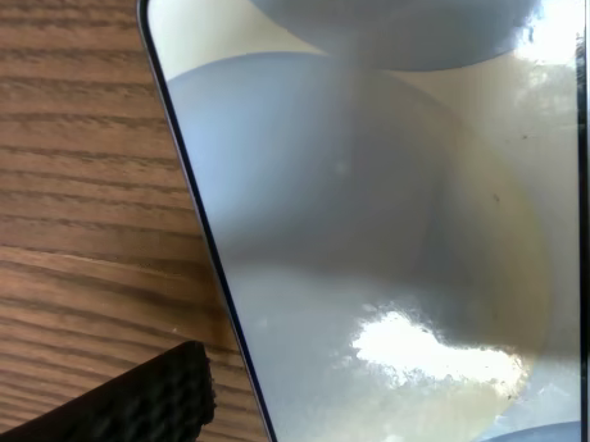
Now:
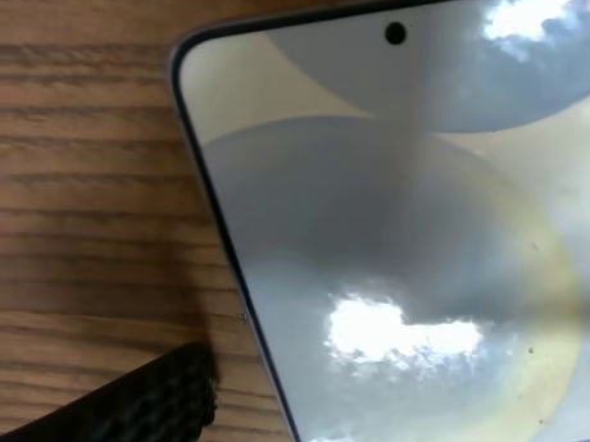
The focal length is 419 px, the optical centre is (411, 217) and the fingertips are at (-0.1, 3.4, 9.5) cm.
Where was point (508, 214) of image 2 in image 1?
[468, 164]
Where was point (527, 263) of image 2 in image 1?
[488, 217]
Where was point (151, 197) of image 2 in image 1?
[130, 139]
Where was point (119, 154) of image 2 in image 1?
[102, 95]
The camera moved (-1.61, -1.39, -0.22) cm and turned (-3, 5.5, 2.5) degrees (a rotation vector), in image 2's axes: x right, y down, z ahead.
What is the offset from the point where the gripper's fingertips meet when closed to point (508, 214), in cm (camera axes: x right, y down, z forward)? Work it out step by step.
In image 1: (468, 164)
Lens distortion: small
With the camera's turn undone = (468, 164) rotated by (3, -5.5, -2.5) degrees = (425, 140)
Shift in x = 425 - 508 = -83 px
Pixels from centre = 425 - 411 = 14 px
Depth = (focal length × move right - pixels from centre × move ahead) / shift = (419 × (-1.61) - 14 × (-0.22)) / (-83) = (-674.59 - (-3.08)) / (-83) = -671.51 / (-83) = 8.1 cm
Right of the camera = (x - centre x) × depth / focal length = (508 - 411) × 8.1 / 419 = 1.9 cm
Down from the camera = (y - centre y) × depth / focal length = (214 - 217) × 8.1 / 419 = -0.1 cm
From the fingertips = (right, down, depth) - fingertips = (1.9, -0.1, 8.1) - (-0.1, 3.4, 9.5) = (2.0, -3.5, -1.4) cm
If I closed now, would that point be between the fingertips? no
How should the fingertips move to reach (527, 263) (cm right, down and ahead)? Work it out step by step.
In image 1: (488, 217)
Lens distortion: small
With the camera's turn undone = (488, 217) rotated by (3, -5.5, -2.5) degrees = (447, 193)
Shift in x = 447 - 527 = -80 px
Pixels from centre = 447 - 411 = 36 px
Depth = (focal length × move right - pixels from centre × move ahead) / shift = (419 × (-1.61) - 36 × (-0.22)) / (-80) = (-674.59 - (-7.92)) / (-80) = -666.67 / (-80) = 8.3 cm
Right of the camera = (x - centre x) × depth / focal length = (527 - 411) × 8.3 / 419 = 2.3 cm
Down from the camera = (y - centre y) × depth / focal length = (263 - 217) × 8.3 / 419 = 0.9 cm
From the fingertips = (right, down, depth) - fingertips = (2.3, 0.9, 8.3) - (-0.1, 3.4, 9.5) = (2.4, -2.5, -1.2) cm
If I closed now, would that point be between the fingertips? no
